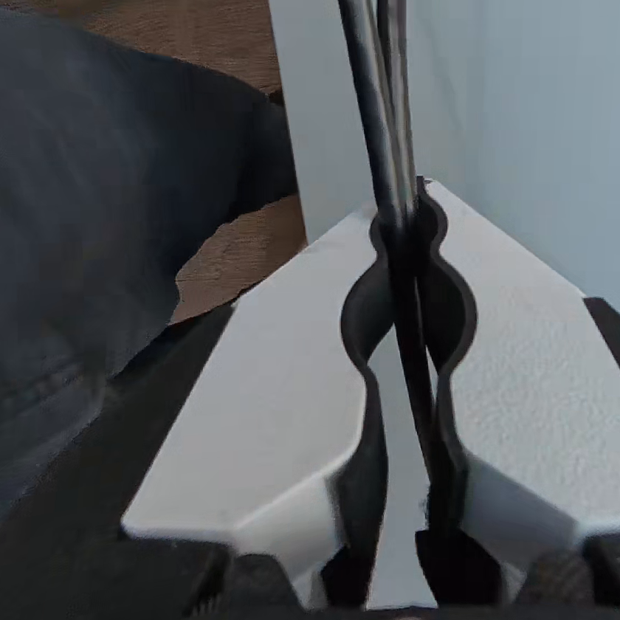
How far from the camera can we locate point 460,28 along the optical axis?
0.198 m

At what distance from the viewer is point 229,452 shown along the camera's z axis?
7.8cm

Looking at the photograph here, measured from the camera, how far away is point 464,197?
223mm

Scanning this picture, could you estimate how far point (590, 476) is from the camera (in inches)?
2.63

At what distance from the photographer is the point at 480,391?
7.9 centimetres

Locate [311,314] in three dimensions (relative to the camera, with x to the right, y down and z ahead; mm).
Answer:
(1, 0, 96)

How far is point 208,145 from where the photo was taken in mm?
401

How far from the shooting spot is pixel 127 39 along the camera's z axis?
3.286ft

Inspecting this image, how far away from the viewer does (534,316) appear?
0.293 ft

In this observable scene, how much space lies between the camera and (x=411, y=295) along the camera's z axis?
0.406ft
